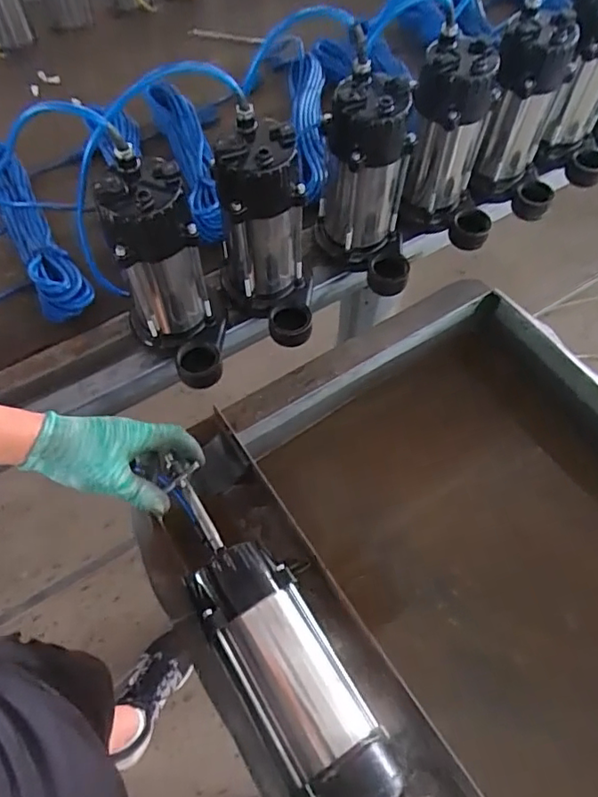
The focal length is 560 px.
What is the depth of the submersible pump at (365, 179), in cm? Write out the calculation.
Edges: (382, 72), (374, 293)
Physical size ≈ 27.8 cm
Size in the image = √((382 - 374)² + (293 - 72)²) = 221 px
Depth = focal length · physical size / size in the image = 560 · 27.8 / 221 = 70.4 cm
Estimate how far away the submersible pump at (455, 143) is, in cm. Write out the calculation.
Edges: (450, 10), (425, 230)
Physical size ≈ 29.6 cm
Size in the image = √((450 - 425)² + (230 - 10)²) = 221 px
Depth = focal length · physical size / size in the image = 560 · 29.6 / 221 = 75.0 cm
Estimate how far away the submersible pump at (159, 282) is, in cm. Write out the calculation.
Edges: (126, 148), (203, 389)
Physical size ≈ 29.0 cm
Size in the image = √((203 - 126)² + (389 - 148)²) = 253 px
Depth = focal length · physical size / size in the image = 560 · 29.0 / 253 = 64.2 cm
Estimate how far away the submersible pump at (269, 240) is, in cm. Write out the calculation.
Edges: (254, 113), (271, 336)
Physical size ≈ 26.6 cm
Size in the image = √((271 - 254)² + (336 - 113)²) = 224 px
Depth = focal length · physical size / size in the image = 560 · 26.6 / 224 = 66.5 cm
